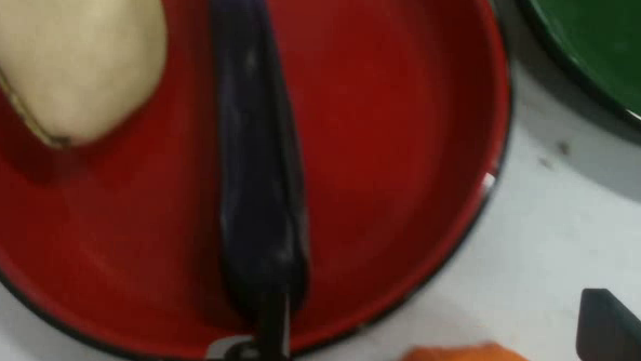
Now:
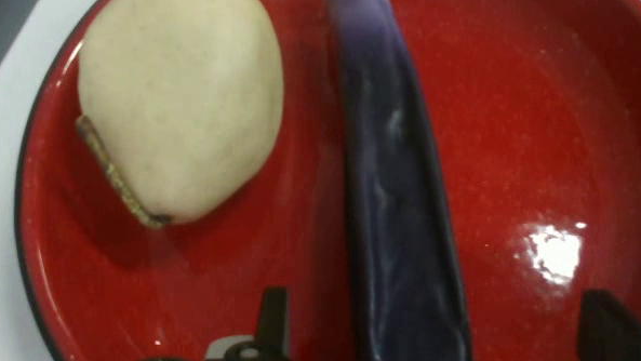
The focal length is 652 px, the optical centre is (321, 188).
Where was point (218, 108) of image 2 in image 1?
[98, 47]
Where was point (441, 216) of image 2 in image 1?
[283, 129]
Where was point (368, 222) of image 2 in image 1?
[226, 135]
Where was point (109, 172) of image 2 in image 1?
[13, 101]
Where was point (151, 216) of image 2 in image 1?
[52, 138]
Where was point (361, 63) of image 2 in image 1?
[224, 7]
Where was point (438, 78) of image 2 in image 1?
[301, 18]
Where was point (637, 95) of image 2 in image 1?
[454, 27]
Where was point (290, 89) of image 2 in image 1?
[177, 31]
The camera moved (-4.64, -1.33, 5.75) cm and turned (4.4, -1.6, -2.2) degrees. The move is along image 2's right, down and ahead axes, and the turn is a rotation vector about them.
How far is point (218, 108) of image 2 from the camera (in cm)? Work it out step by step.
In image 1: (98, 47)
Lens distortion: small
Corrected for the turn = (98, 47) rotated by (-4.4, 1.6, 2.2) degrees = (126, 92)
Parallax in x = 126 - 218 = -92 px
Pixels from centre = 126 - 321 = -195 px
Depth = (focal length · move right - pixels from centre · move ahead) / parallax = (652 · (-4.64) - (-195) · 5.75) / (-92) = (-3025.28 - (-1121.25)) / (-92) = -1904.03 / (-92) = 20.7 cm
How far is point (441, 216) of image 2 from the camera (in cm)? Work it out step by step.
In image 1: (283, 129)
Lens distortion: small
Corrected for the turn = (283, 129) rotated by (-4.4, 1.6, 2.2) degrees = (303, 178)
Parallax in x = 303 - 441 = -138 px
Pixels from centre = 303 - 321 = -18 px
Depth = (focal length · move right - pixels from centre · move ahead) / parallax = (652 · (-4.64) - (-18) · 5.75) / (-138) = (-3025.28 - (-103.5)) / (-138) = -2921.78 / (-138) = 21.2 cm
